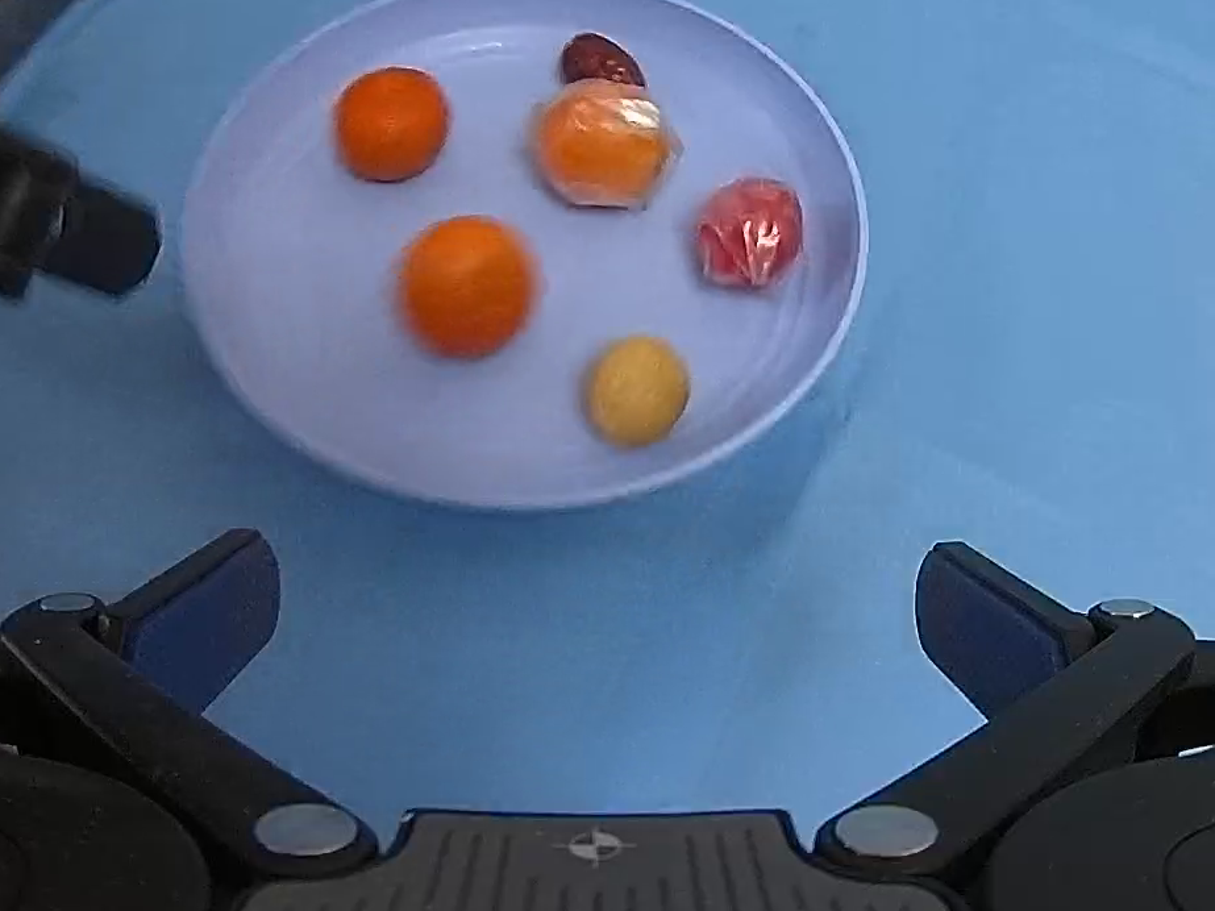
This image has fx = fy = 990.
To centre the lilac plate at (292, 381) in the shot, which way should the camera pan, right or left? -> left
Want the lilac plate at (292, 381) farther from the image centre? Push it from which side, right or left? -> right
